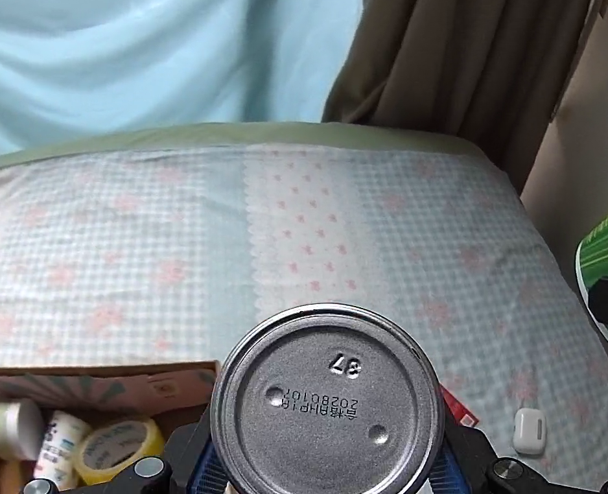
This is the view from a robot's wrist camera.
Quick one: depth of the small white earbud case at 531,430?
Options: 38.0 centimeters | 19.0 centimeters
38.0 centimeters
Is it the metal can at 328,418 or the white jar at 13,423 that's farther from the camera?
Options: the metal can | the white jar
the white jar
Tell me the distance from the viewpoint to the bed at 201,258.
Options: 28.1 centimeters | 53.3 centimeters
53.3 centimeters
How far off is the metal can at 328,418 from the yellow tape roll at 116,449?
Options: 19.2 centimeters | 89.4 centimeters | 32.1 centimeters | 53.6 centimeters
32.1 centimeters
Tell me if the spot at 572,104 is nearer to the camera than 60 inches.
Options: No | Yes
Yes
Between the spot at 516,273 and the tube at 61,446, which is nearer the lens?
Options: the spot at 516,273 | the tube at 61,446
the tube at 61,446
